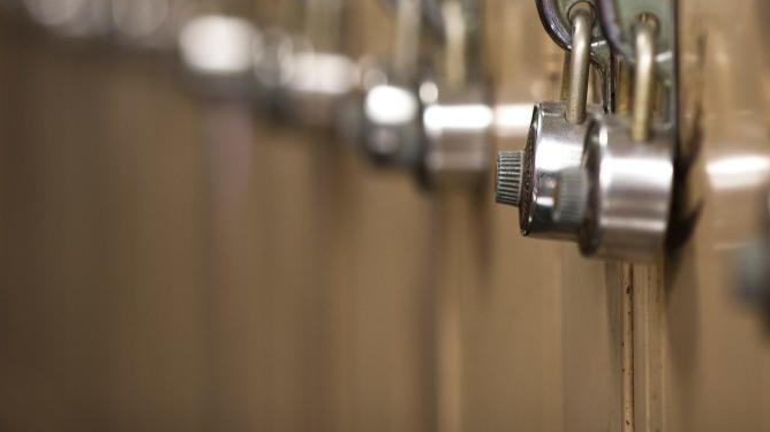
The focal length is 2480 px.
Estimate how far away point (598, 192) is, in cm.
82.4
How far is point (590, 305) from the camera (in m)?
0.906
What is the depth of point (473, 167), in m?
1.061
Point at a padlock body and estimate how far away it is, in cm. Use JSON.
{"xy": [627, 191], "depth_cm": 82.3}
